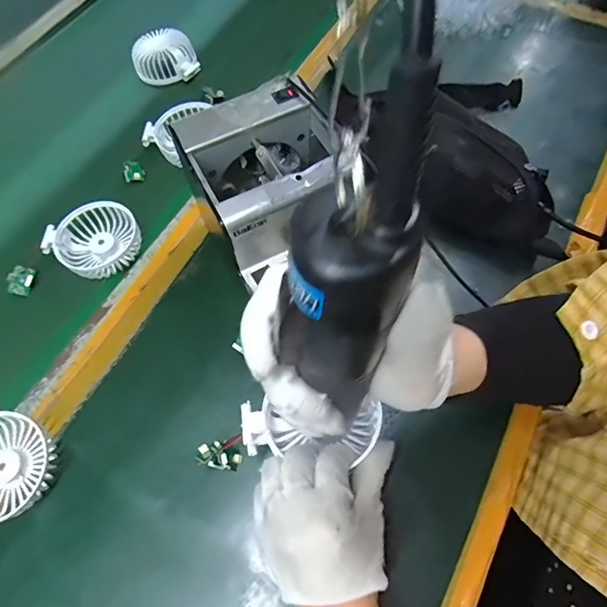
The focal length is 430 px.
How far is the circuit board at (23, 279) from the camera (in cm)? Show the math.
Endpoints: (24, 266), (15, 295)
Real span: about 3.3 cm
Span in the image = sqrt((24 - 15)^2 + (295 - 266)^2) = 30 px
Distance from the camera = focal length * real span / span in the image = 430 * 3.3 / 30 = 47.3 cm
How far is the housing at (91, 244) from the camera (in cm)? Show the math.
Endpoints: (41, 240), (142, 240)
Real span: about 11.2 cm
Span in the image = 142 - 41 = 101 px
Distance from the camera = focal length * real span / span in the image = 430 * 11.2 / 101 = 47.7 cm
